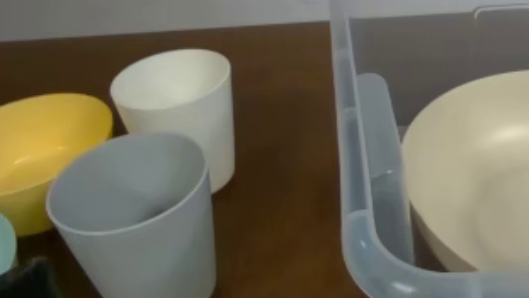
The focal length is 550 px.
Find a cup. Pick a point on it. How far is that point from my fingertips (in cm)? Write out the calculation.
Where the fingertips would meet: at (327, 285), depth ≈ 9.5 cm
Cup: at (128, 198), depth ≈ 29.9 cm
Ahead = object depth - fingertip depth = 29.9 - 9.5 = 20.4 cm
Right of the fingertips ≈ -11.0 cm
Down from the fingertips ≈ 2.5 cm
Distance = √(ahead² + right² + down²) = √(20.4² + (-11.0)² + 2.5²) = 23.3 cm
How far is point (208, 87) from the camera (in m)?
0.38
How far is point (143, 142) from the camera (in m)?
0.29
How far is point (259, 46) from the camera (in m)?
0.58
